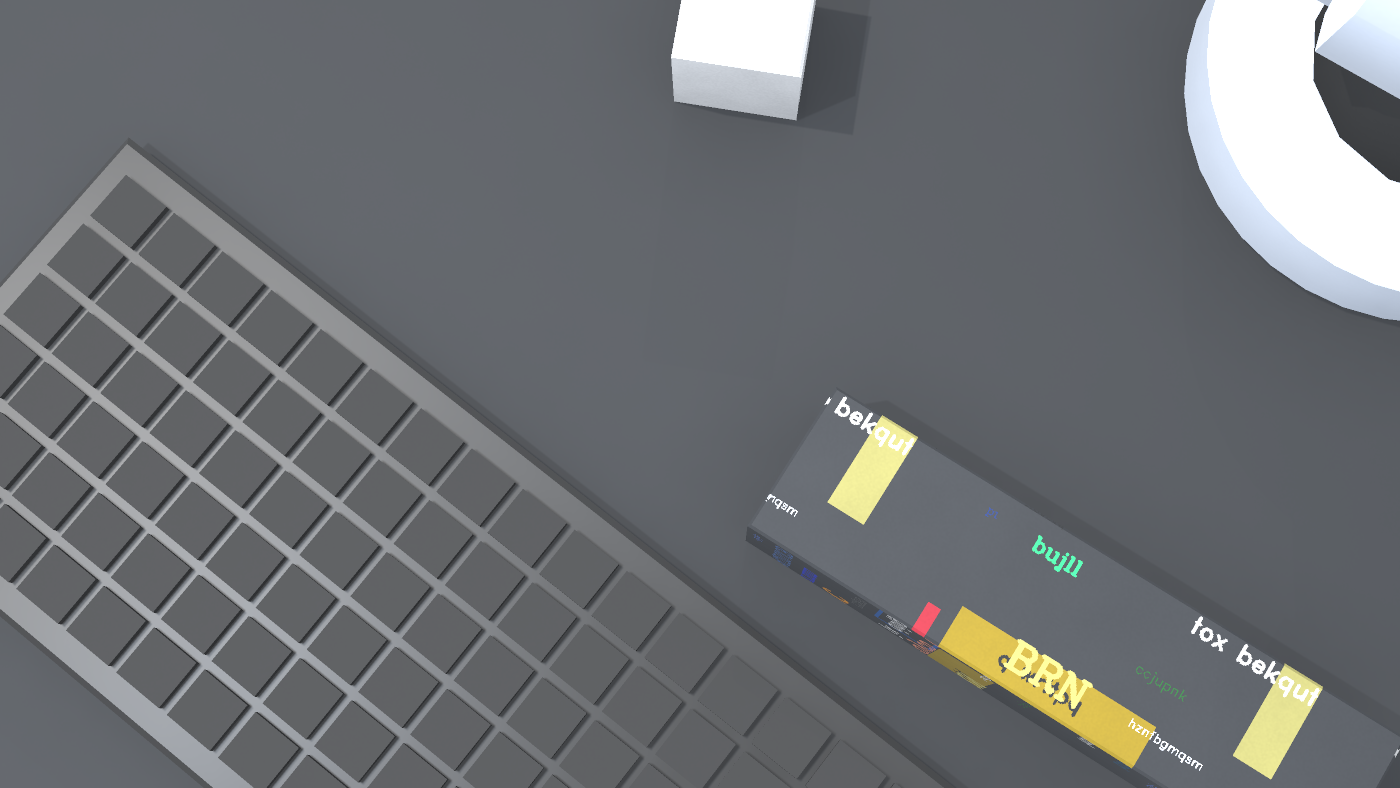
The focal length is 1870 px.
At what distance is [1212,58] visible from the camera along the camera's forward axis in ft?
1.78

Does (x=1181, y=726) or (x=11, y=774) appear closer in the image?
(x=1181, y=726)

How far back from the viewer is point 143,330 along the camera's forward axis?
54.7 centimetres

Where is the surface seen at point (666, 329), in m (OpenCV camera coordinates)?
(-0.010, -0.019, 0.561)

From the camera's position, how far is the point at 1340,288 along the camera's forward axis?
54.4 centimetres

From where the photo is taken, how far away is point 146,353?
547mm

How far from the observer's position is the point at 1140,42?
0.58m

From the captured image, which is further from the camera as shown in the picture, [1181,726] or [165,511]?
[165,511]

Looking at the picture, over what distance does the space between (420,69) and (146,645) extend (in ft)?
0.63

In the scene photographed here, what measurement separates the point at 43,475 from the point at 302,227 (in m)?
0.10

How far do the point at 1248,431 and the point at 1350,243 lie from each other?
2.48 inches

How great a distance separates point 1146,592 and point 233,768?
0.841ft

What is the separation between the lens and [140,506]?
1.756 ft

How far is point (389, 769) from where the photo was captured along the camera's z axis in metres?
0.52

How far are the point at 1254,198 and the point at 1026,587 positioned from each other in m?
0.13

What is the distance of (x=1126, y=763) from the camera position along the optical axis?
1.643 feet

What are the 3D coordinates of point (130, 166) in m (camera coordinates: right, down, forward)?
(-0.170, -0.068, 0.558)

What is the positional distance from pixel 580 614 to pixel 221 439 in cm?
11.6

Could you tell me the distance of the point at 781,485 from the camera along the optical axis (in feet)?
1.69

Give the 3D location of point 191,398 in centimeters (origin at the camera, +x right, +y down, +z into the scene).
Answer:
(-14.7, 0.1, 54.1)
